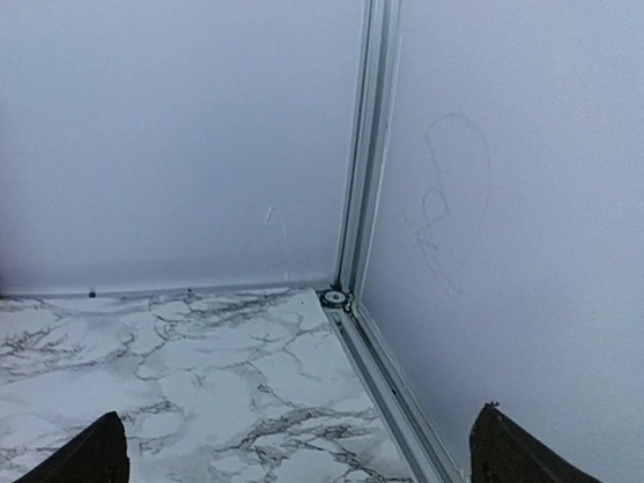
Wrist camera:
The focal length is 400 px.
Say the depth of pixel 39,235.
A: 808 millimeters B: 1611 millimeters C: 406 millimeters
C
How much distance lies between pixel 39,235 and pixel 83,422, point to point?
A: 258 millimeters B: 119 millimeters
A
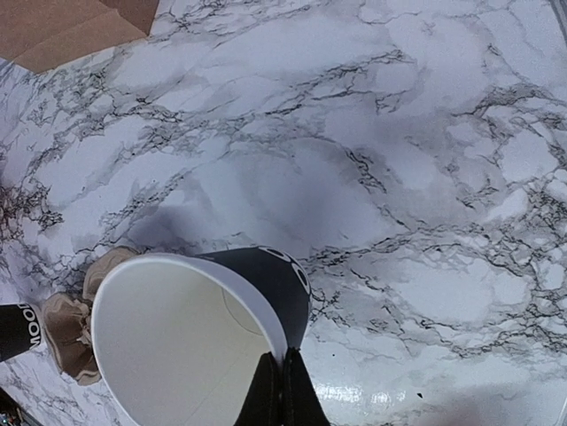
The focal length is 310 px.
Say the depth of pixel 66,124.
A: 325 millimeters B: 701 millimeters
A
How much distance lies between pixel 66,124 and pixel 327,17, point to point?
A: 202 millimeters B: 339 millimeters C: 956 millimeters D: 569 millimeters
B
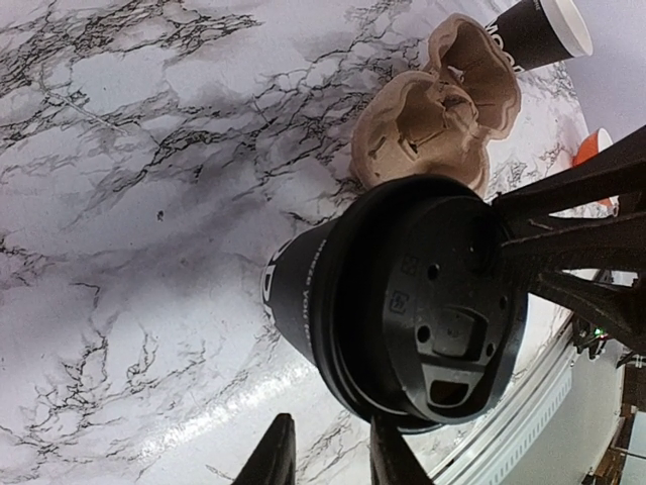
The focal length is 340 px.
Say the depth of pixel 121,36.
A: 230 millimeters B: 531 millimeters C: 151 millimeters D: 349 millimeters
C
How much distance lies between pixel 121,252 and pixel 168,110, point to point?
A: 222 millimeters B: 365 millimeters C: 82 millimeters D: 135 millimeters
C
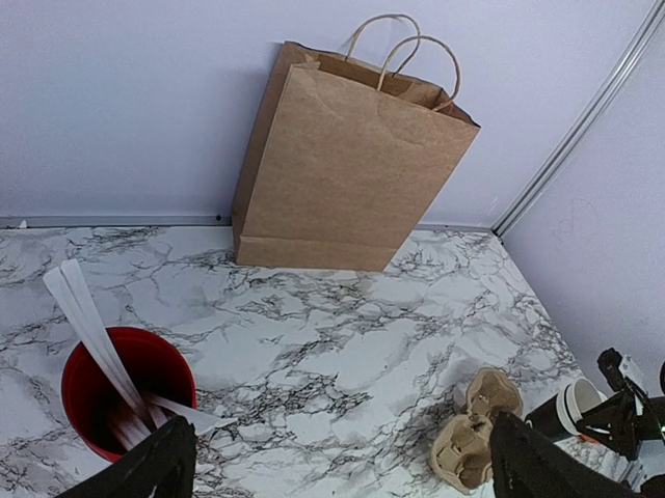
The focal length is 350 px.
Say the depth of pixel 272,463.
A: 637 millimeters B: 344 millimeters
B
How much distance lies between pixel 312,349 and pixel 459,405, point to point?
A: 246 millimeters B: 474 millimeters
A
